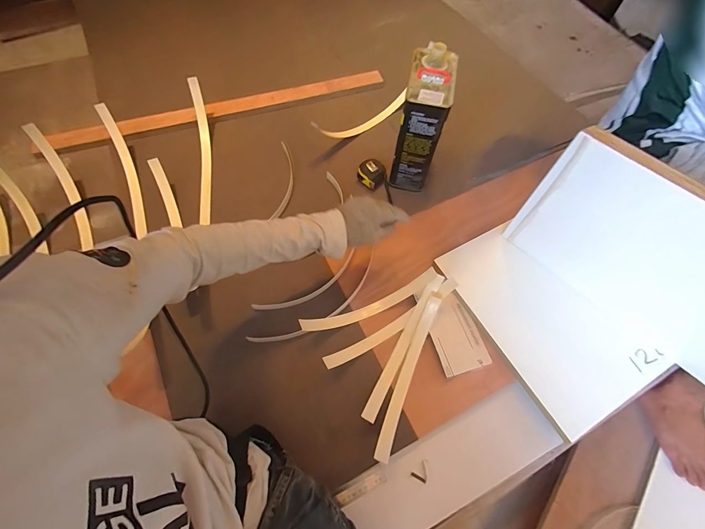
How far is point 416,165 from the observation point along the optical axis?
721 millimetres

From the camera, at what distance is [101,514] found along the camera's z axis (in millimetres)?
190

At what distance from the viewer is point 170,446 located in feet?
0.93

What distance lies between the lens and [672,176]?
398 mm

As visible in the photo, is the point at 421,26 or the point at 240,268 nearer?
the point at 240,268

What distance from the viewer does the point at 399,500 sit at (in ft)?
1.78

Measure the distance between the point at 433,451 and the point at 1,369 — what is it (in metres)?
0.60

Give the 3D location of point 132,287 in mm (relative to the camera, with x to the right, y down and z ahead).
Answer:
(-189, 20, 279)

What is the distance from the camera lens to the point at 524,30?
1.16 meters

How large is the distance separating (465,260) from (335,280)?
11.24 inches

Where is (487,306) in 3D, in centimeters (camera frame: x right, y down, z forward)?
(27.8, 8.6, 66.6)

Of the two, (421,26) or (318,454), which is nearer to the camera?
(318,454)

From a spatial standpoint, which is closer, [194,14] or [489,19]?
[194,14]

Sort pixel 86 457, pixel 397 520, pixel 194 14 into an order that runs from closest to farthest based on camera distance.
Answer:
pixel 86 457, pixel 397 520, pixel 194 14

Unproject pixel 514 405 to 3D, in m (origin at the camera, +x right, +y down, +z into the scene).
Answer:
(0.309, 0.269, 0.620)

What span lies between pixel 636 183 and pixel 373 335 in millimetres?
544

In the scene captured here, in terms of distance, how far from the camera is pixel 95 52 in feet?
3.48

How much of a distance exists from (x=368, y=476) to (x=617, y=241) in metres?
0.64

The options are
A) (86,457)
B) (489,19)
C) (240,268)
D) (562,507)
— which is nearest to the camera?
(86,457)

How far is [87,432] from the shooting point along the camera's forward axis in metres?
0.20

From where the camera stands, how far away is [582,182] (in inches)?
24.04

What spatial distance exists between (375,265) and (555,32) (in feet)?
3.79

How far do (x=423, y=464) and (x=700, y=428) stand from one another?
642mm
